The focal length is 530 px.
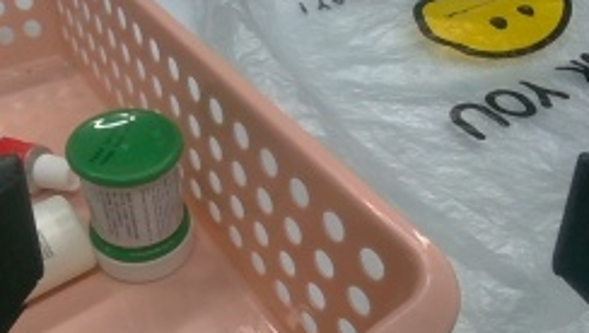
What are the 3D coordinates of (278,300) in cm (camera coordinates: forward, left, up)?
(18.1, 0.6, -4.7)

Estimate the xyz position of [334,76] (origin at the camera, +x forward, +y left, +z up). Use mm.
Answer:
(311, -23, 52)

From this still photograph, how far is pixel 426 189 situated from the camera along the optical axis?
0.829ft

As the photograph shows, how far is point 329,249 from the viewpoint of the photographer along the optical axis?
0.474 ft

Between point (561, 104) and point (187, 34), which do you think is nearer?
point (187, 34)

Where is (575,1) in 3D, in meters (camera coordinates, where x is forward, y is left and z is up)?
(0.404, -0.207, 0.121)

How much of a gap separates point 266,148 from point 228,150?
0.083 ft

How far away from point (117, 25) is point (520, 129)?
0.211 meters

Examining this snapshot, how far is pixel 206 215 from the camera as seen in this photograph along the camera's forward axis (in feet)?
0.691

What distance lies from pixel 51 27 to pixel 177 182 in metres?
0.172

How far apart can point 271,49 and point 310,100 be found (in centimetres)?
5.6

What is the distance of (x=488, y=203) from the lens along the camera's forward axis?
24.8 cm

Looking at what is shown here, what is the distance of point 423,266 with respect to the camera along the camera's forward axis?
0.114 m

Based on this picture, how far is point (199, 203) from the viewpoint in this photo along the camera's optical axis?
213 mm

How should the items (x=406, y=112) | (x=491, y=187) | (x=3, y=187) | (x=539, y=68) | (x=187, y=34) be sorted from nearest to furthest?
(x=3, y=187) < (x=187, y=34) < (x=491, y=187) < (x=406, y=112) < (x=539, y=68)

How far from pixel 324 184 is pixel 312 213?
13mm

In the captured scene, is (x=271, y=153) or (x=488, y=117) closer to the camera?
(x=271, y=153)

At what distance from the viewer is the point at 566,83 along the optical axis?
324mm

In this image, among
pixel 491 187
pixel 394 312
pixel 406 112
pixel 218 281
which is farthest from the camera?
pixel 406 112

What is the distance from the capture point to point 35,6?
288 mm

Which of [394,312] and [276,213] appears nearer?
[394,312]

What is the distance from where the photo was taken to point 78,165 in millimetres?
171
